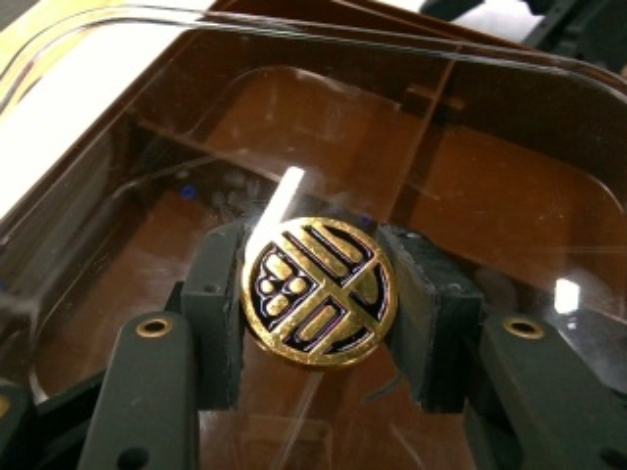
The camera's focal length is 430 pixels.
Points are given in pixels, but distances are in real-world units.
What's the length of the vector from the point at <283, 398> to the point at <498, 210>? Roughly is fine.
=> About 15 centimetres.
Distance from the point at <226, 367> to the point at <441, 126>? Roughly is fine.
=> About 23 centimetres.
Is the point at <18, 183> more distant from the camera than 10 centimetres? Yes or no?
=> Yes.
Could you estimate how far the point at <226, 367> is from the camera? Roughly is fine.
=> About 8 centimetres.
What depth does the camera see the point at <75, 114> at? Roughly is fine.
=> About 25 centimetres.
